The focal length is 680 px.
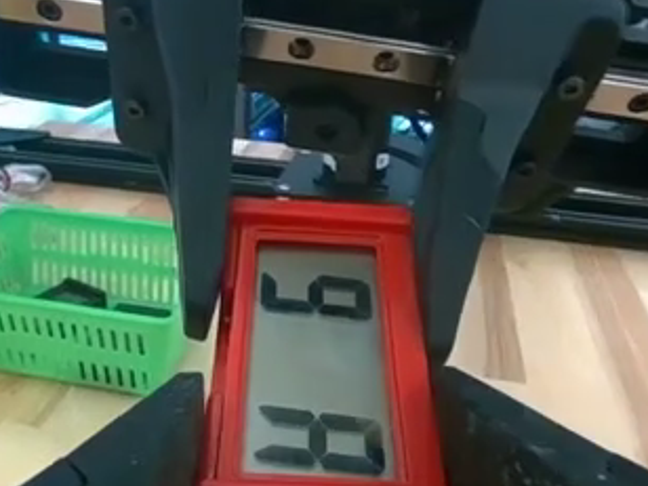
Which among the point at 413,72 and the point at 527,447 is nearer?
the point at 527,447

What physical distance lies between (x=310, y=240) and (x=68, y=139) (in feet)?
2.030

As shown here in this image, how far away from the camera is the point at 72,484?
0.064m

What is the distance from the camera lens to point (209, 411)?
9.9 cm

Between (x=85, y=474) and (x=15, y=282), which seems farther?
(x=15, y=282)

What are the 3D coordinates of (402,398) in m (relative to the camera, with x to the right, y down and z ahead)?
(0.012, 0.023, 0.103)

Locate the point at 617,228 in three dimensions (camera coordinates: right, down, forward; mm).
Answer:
(234, -11, 574)

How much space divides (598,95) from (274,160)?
512 millimetres

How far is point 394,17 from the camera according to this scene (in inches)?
6.29

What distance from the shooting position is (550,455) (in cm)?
7.6

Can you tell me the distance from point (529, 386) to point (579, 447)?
12.93 inches

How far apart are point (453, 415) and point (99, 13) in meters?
0.119

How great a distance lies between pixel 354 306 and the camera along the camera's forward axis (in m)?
0.117

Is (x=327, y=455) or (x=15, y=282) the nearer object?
(x=327, y=455)

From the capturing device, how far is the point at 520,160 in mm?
163

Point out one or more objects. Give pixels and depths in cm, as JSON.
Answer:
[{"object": "grey number display", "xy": [316, 367], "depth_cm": 10.7}]

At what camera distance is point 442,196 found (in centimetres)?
12.5

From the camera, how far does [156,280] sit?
1.395ft
